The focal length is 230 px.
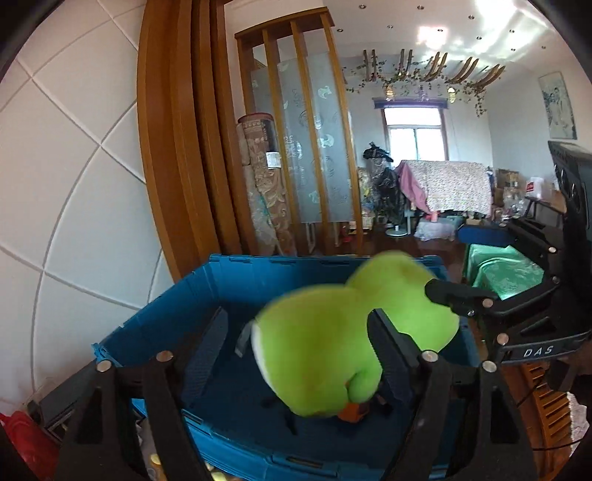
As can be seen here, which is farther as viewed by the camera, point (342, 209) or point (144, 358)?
point (342, 209)

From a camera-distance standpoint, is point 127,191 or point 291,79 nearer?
point 127,191

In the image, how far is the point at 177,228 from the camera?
2.287ft

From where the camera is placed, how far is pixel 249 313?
57.4 cm

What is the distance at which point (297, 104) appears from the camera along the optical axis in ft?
4.115

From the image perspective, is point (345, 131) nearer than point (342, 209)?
Yes

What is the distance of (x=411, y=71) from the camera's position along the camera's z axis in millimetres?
2176

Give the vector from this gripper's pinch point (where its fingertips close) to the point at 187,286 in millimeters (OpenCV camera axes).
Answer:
(-253, 52, 361)

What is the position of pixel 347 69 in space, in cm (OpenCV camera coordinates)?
(74.6, -252.8, 237.7)

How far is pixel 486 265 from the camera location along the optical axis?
4.632ft

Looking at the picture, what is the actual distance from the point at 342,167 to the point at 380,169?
2.456 m

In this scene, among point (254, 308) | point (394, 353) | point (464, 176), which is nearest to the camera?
point (394, 353)

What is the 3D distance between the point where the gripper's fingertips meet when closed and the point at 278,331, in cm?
2.8

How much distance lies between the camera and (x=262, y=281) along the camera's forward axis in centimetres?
52.8

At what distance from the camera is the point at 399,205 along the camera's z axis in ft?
10.841

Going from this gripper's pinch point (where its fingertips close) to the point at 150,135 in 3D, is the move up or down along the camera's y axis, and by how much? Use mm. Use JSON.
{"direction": "up", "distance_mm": 398}

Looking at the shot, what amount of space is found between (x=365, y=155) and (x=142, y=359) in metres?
3.890

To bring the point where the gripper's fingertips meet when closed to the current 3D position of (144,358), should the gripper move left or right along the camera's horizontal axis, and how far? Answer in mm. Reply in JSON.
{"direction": "left", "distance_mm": 301}

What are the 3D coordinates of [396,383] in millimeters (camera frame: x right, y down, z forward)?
(38, 49, 67)

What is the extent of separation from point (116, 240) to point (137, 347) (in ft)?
1.333

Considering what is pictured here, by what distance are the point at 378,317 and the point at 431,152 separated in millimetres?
4542

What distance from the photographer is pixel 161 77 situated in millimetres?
523

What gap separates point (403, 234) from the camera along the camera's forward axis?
346.6cm

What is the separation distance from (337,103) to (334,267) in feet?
3.945

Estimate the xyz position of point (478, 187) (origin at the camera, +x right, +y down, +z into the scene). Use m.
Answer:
(2.884, -0.986, 2.597)

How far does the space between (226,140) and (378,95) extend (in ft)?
11.909

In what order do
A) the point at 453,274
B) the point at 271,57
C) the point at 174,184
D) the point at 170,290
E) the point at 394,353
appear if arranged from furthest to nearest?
the point at 453,274, the point at 271,57, the point at 174,184, the point at 170,290, the point at 394,353
